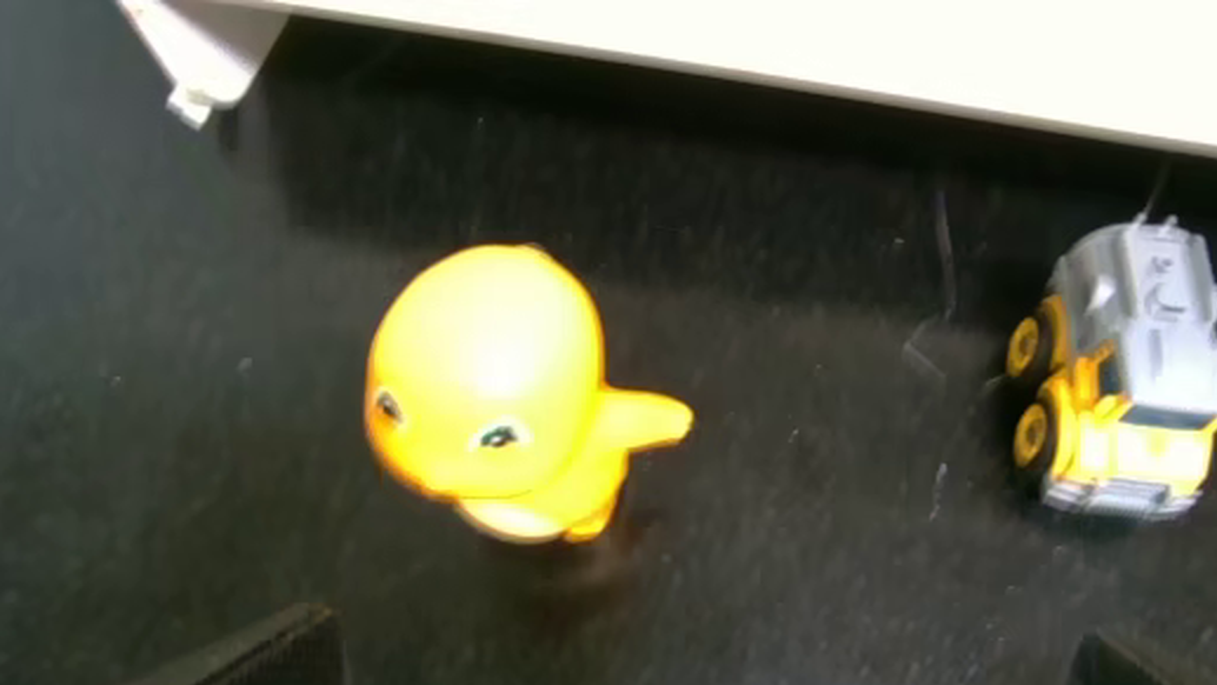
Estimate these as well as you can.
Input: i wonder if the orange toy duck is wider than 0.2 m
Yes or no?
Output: no
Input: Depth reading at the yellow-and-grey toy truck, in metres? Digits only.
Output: 0.269
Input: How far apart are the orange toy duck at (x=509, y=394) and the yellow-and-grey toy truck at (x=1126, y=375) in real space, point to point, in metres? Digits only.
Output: 0.218
